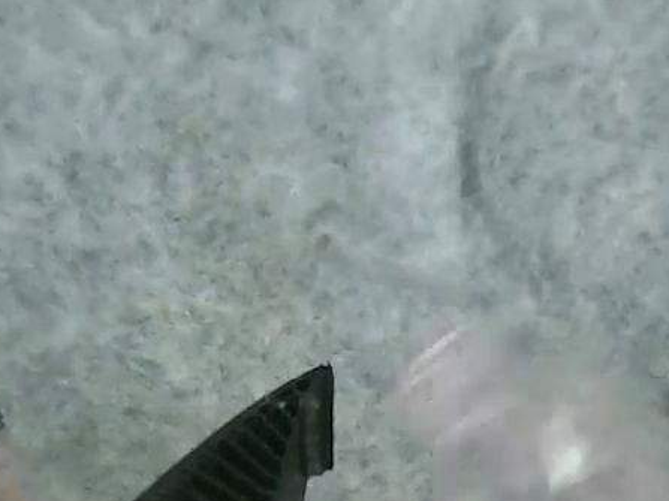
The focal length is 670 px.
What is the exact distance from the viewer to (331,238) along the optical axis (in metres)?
0.13

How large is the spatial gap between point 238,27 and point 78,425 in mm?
104

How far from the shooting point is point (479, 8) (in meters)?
0.11

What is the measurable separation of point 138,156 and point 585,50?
8.2cm

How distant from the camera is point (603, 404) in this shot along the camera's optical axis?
13.5 cm

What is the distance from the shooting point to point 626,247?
0.12 metres

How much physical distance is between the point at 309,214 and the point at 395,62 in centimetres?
3.3

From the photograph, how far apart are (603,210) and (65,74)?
10.0cm

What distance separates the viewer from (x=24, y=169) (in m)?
0.14

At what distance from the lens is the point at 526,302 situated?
12.8 cm

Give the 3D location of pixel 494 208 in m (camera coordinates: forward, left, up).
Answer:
(0.122, -0.029, 0.008)

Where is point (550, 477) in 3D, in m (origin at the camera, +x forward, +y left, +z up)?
(0.146, -0.048, -0.051)

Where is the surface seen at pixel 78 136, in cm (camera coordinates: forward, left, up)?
(13.4, 4.8, 2.1)

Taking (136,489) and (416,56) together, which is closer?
(416,56)

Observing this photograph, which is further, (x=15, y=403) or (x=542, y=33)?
(x=15, y=403)

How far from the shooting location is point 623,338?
12.8 centimetres

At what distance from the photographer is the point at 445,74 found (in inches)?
4.47

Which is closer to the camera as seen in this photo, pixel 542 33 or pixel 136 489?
pixel 542 33

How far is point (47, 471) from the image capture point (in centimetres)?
17.7

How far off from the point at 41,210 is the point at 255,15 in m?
0.06

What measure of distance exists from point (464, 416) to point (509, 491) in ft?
0.08
